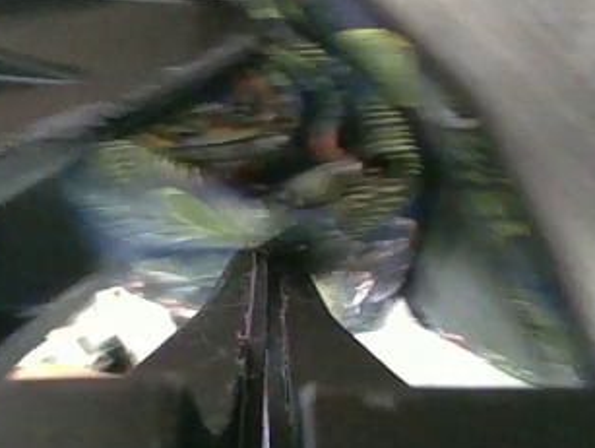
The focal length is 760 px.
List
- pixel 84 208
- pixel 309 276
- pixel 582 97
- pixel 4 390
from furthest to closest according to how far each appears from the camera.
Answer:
pixel 84 208 > pixel 309 276 > pixel 582 97 > pixel 4 390

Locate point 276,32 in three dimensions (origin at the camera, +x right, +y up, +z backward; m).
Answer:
(-0.004, 0.036, -0.139)

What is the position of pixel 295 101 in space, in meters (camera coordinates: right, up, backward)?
(0.000, 0.022, -0.138)

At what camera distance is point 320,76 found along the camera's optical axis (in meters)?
0.135

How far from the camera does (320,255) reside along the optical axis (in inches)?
5.45

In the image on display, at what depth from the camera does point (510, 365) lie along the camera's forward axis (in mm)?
148

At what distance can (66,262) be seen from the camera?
0.558 ft

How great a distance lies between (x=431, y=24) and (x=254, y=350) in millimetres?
55

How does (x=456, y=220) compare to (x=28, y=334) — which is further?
(x=28, y=334)

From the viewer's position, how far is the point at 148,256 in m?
0.155

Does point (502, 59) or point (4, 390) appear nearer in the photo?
point (4, 390)

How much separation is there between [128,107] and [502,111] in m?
0.064

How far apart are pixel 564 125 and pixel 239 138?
6.0 cm

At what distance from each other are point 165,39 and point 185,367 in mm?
76

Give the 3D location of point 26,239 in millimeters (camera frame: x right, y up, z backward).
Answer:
(-62, -3, -173)

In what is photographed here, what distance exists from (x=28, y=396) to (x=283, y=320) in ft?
0.232

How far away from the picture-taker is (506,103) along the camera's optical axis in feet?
0.350

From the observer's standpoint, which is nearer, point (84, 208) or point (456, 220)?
point (456, 220)

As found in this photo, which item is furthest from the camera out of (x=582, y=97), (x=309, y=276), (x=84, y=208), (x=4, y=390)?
(x=84, y=208)

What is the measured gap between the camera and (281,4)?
13.8 centimetres

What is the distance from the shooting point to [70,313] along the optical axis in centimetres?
17.3

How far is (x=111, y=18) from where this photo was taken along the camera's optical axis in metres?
0.145

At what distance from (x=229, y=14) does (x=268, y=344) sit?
72 mm
